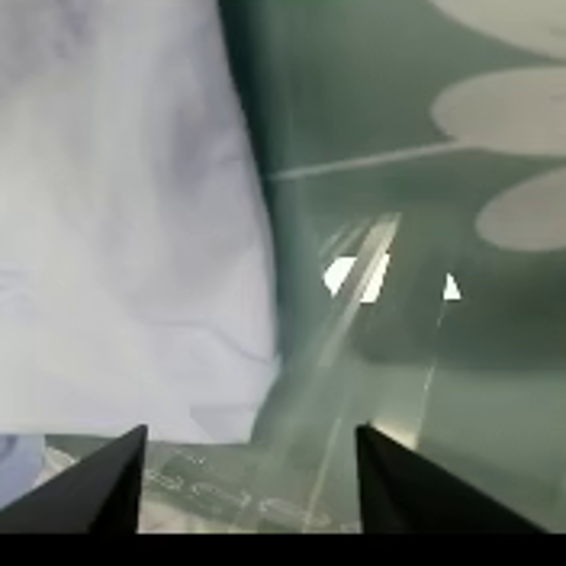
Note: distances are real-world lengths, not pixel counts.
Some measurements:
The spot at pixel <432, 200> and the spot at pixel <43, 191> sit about 4.4 inches from each other.
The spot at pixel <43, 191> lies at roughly 8.1 inches from the camera.
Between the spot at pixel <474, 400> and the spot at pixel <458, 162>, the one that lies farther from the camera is the spot at pixel <474, 400>.
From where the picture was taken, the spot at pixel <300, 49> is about 5.8 inches away.
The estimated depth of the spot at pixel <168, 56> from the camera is 6.1 inches.
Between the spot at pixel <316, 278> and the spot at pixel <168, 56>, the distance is 2.6 inches.
